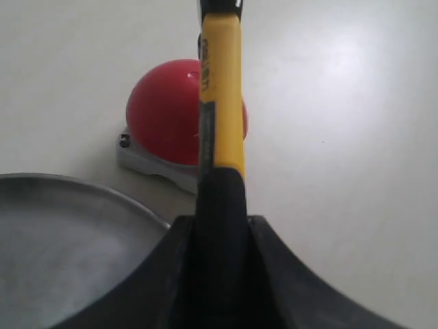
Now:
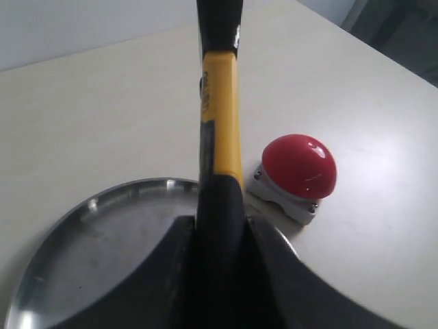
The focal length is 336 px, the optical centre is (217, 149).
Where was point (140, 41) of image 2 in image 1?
out of view
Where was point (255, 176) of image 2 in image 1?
[121, 143]
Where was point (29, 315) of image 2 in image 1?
out of view
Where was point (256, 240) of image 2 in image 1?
on the gripper
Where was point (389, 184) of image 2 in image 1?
[336, 104]
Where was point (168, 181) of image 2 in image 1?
out of view
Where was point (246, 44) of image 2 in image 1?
out of view
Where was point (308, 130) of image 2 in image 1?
hidden
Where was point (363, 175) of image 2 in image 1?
[299, 100]
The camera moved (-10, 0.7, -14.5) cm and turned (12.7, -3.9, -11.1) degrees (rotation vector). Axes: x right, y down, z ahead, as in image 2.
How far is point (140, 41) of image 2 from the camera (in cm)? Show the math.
Same point in image 1: out of view, so can't triangulate
Estimated depth ≈ 56.9 cm
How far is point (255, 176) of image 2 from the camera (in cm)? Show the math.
Same point in image 1: (121, 143)
Lens distortion: small
Without the rotation = (121, 143) rotated by (-12.7, 3.9, 11.1) degrees = (140, 201)
Shift in x = 140 − 255 = -115 px
Pixels from centre = 140 − 217 = -77 px
Depth = (focal length × move right − pixels from centre × move ahead) ÷ shift = (336 × (-10) − (-77) × (-14.5)) ÷ (-115) = (-3360 − 1116.5) ÷ (-115) = -4476.5 ÷ (-115) = 38.9 cm
